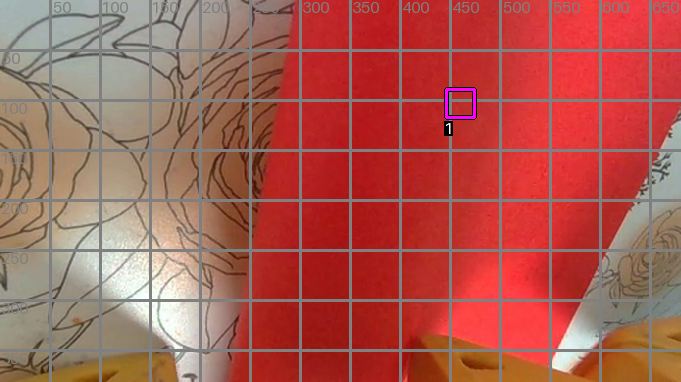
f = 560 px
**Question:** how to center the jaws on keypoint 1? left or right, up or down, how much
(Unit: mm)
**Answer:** right by 24 mm; up by 46 mm

